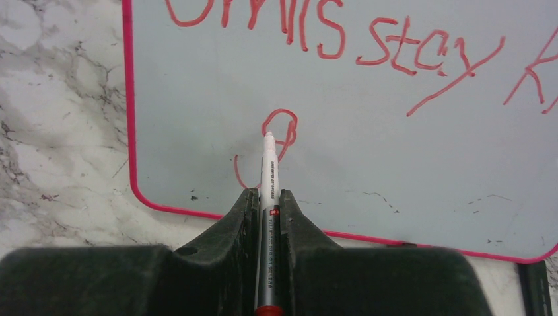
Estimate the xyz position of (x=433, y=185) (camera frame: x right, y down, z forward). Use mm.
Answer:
(132, 23, 242)

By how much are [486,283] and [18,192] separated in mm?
474

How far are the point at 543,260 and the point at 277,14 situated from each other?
37.4 cm

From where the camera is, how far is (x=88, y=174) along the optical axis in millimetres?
276

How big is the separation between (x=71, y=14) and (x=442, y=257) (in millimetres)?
450

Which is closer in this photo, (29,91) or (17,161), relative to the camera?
(17,161)

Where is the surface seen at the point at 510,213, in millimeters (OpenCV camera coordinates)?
(215, 52, 259)

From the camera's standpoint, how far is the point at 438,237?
273 millimetres

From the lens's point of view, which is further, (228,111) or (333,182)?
(333,182)

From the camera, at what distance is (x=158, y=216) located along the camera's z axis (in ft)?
0.893

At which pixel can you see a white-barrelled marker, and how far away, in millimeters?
(268, 168), 157 millimeters

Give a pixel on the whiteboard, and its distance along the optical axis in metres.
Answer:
[408,137], 0.219 metres

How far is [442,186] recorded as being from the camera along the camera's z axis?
24.3 cm

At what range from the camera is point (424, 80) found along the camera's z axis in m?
0.197

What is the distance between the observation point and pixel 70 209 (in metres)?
0.261

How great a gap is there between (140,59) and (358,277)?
7.92 inches

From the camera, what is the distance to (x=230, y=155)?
224 millimetres

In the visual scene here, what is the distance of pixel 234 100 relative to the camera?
0.203m

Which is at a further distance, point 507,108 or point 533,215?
point 533,215
